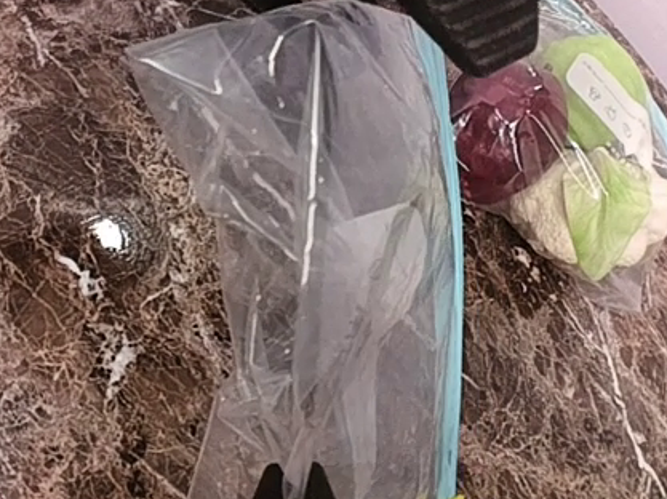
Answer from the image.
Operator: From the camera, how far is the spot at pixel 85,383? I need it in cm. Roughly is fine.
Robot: Approximately 23 centimetres.
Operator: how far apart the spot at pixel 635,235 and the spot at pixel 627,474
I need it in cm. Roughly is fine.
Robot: Approximately 16 centimetres.
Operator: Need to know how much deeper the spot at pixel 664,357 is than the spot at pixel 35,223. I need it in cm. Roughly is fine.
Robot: Approximately 12 centimetres.
